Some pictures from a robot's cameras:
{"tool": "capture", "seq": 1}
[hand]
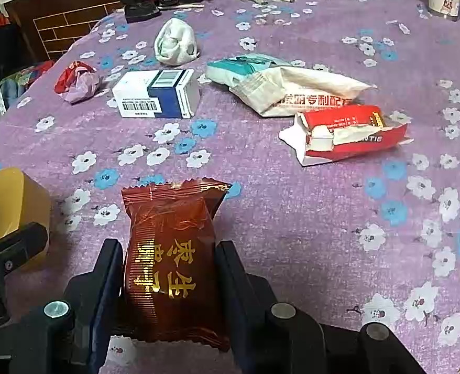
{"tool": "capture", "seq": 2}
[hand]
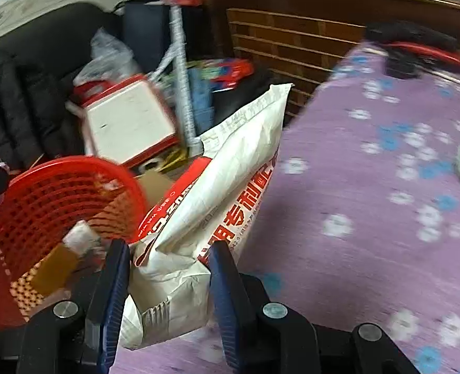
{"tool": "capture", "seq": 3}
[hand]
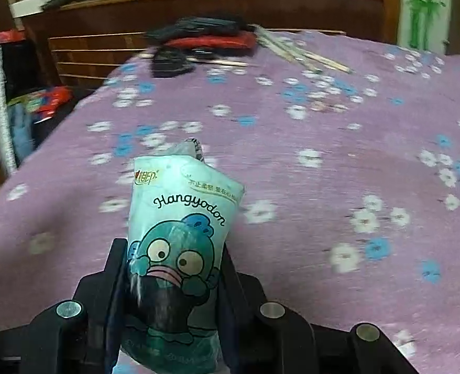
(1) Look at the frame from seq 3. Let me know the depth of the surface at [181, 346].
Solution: 9.0 centimetres.
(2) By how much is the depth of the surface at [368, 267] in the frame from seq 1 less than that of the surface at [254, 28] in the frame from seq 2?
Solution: 83.8 centimetres.
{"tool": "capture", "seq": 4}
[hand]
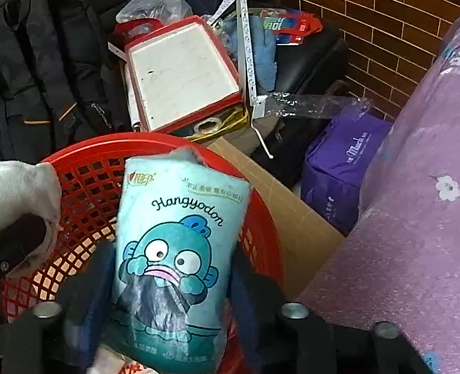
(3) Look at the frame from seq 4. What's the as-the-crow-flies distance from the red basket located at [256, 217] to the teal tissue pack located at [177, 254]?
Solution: 8.5 centimetres.
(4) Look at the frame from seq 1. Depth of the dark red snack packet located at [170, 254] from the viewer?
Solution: 10.4 centimetres.
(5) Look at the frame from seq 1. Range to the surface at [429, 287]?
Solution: 16.1 centimetres.
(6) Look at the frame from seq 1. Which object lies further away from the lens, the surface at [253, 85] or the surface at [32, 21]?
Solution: The surface at [32, 21].
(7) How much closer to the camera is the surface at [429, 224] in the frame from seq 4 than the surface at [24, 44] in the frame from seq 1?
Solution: 84.2 centimetres.
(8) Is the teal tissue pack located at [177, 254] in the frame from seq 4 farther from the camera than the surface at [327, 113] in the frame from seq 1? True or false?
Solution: False.
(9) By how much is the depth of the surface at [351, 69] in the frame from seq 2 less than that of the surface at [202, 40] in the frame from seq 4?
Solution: 22.0 centimetres.
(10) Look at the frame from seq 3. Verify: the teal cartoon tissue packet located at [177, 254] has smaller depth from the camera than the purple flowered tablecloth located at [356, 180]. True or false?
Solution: True.
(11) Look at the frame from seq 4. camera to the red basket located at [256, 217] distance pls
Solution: 17.8 centimetres.
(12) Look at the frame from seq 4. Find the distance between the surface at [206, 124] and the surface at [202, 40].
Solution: 22.0 centimetres.
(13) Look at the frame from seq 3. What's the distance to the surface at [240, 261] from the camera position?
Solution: 23.7 centimetres.
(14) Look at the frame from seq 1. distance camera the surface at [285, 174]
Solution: 23.4 centimetres.
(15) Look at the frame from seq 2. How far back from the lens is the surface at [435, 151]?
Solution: 32.1 centimetres.
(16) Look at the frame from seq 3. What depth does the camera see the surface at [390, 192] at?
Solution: 28.1 centimetres.
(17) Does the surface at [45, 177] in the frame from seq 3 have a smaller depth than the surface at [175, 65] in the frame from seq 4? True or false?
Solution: True.
